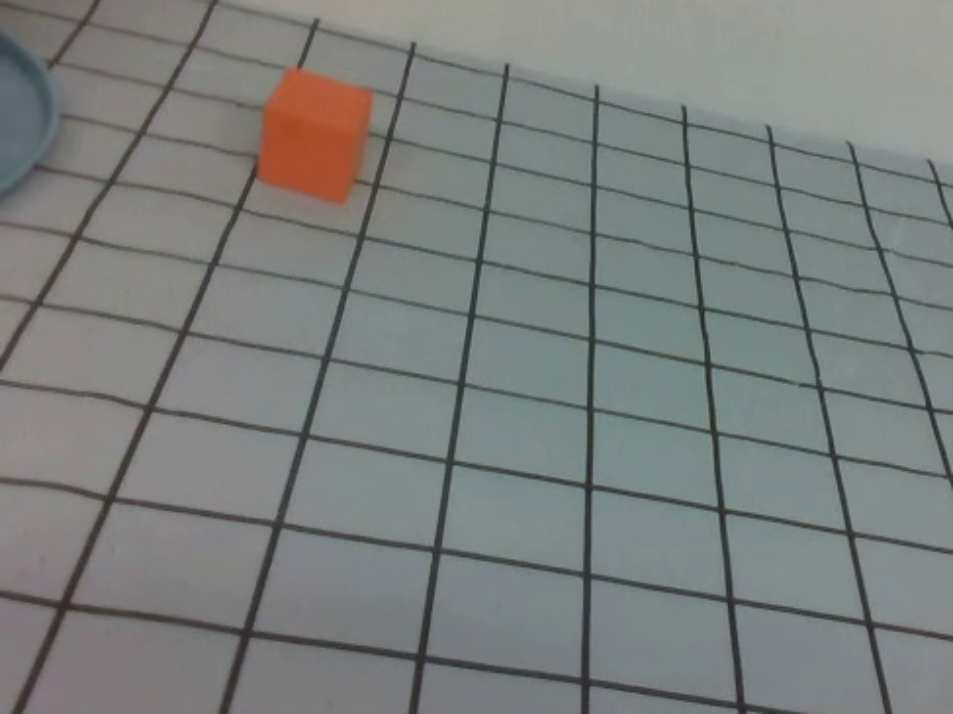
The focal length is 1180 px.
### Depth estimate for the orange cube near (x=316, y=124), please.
46.0 cm

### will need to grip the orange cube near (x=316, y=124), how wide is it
3.8 cm

